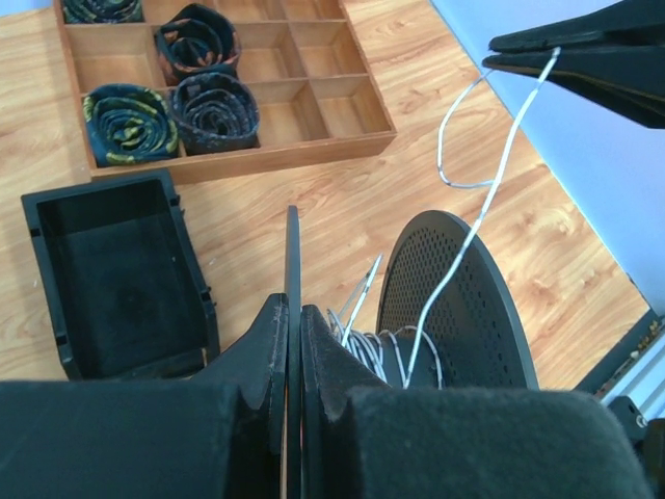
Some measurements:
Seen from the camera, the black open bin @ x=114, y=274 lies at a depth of 42 centimetres.
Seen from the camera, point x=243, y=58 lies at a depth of 56 centimetres.
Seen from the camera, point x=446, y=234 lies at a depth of 18 centimetres.
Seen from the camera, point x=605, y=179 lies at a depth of 73 centimetres.
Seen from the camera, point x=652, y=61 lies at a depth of 15 centimetres.
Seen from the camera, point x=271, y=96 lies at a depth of 54 centimetres.
